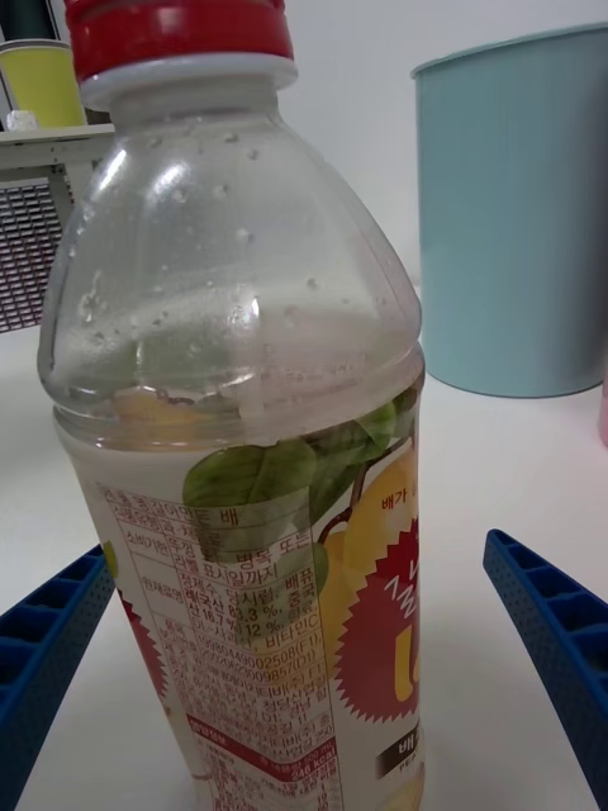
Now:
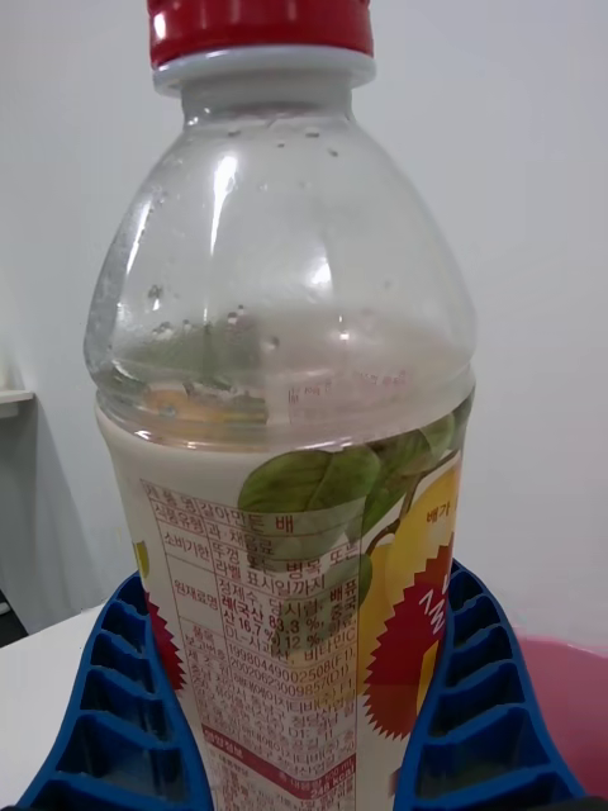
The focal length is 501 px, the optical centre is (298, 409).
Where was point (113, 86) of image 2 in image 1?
out of view
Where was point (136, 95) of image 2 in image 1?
out of view
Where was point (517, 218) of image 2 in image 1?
out of view
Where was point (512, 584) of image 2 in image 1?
out of view
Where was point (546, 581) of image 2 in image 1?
out of view
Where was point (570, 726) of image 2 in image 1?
out of view
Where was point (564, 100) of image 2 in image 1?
out of view
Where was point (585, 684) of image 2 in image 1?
out of view
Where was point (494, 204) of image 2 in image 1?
out of view
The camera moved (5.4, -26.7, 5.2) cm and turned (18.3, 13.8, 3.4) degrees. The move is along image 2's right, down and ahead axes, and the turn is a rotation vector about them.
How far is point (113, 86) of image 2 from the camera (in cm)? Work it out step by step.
Match in image 1: out of view, so can't triangulate
Depth by eye: about 68.9 cm
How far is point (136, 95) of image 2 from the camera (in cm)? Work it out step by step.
Match in image 1: out of view, so can't triangulate
Depth by eye: about 65.4 cm
